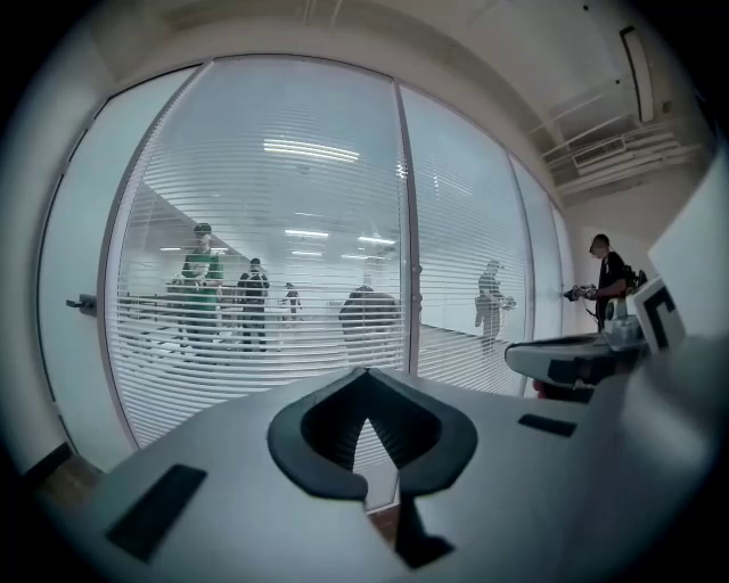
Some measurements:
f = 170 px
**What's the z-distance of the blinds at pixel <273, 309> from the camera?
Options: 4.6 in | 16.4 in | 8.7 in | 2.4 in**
16.4 in

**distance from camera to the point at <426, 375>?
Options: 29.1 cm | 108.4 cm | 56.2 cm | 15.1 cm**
56.2 cm

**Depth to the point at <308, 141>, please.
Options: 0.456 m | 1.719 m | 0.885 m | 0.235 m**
0.456 m

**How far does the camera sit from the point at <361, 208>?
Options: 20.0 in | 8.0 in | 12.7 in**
20.0 in

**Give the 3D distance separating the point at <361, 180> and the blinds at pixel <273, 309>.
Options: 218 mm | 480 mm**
480 mm

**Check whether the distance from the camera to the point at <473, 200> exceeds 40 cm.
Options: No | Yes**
Yes

